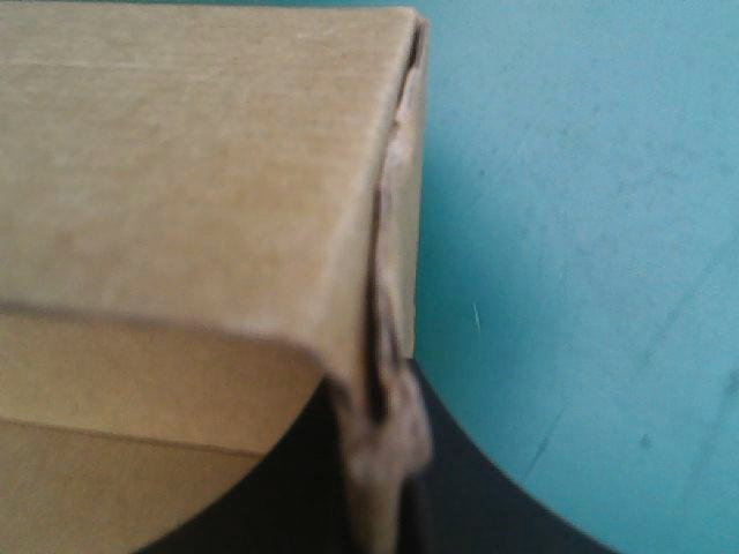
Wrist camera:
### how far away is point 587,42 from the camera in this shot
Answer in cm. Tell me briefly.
The distance from the camera to point 587,42 is 20.5 cm.

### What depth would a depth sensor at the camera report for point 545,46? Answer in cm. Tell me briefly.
The camera's distance to point 545,46 comes out to 20.8 cm.

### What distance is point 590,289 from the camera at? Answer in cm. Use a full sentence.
In this image, the depth of point 590,289 is roughly 20.9 cm.

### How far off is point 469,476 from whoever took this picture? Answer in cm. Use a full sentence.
From where the picture was taken, point 469,476 is about 7.7 cm away.

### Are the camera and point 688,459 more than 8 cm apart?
Yes.

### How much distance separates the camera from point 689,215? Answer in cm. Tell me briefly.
The range from the camera to point 689,215 is 20.2 cm.

